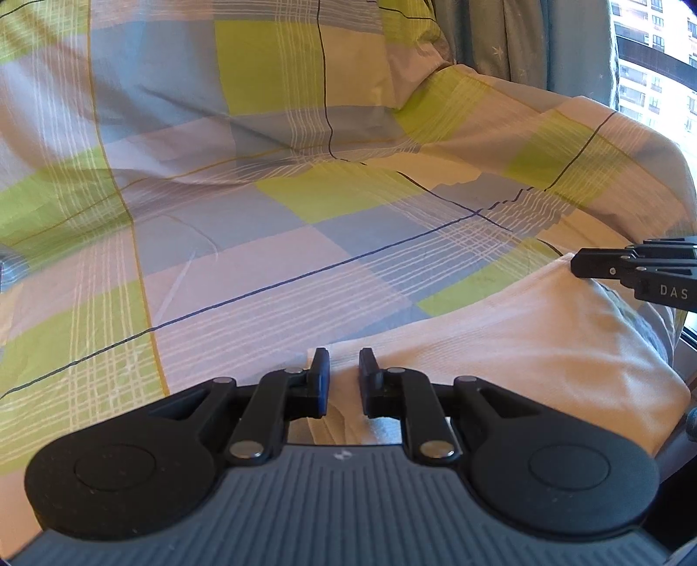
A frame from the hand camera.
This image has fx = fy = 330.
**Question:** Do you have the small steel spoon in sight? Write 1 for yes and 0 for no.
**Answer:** 0

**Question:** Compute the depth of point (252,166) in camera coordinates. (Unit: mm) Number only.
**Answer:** 424

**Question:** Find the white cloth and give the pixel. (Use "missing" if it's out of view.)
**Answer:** (522,348)

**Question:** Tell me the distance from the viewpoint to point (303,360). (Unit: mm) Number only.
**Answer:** 186

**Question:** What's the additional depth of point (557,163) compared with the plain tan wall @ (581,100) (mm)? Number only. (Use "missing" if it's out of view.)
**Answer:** missing

